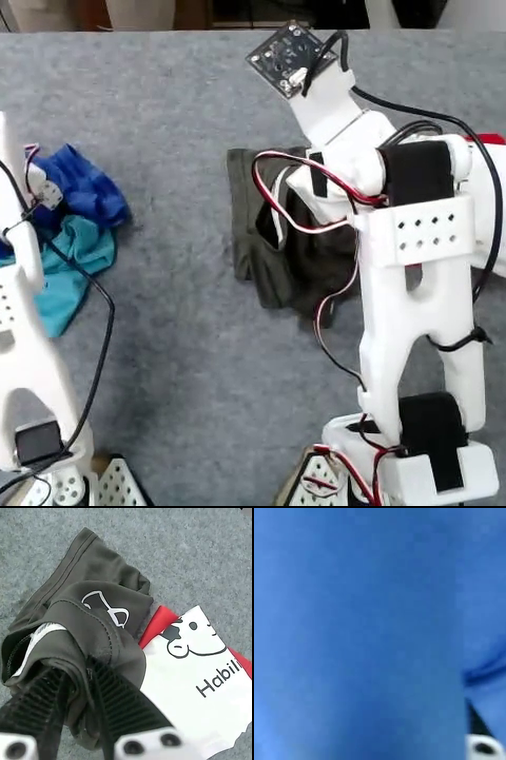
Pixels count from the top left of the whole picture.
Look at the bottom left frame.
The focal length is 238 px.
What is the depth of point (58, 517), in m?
0.297
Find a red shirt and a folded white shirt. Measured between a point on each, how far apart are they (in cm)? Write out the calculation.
Red shirt: at (158, 623), depth ≈ 31.2 cm
Folded white shirt: at (200, 676), depth ≈ 29.9 cm
Difference in the image plane ≈ 8.2 cm
Depth difference = 31.2 - 29.9 = 1.3 cm
Straight-line distance = sqrt(difference in the image plane^2 + depth difference^2) = sqrt(8.2^2 + 1.3^2) = 8.3 cm
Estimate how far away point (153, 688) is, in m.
0.282
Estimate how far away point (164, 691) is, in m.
0.287
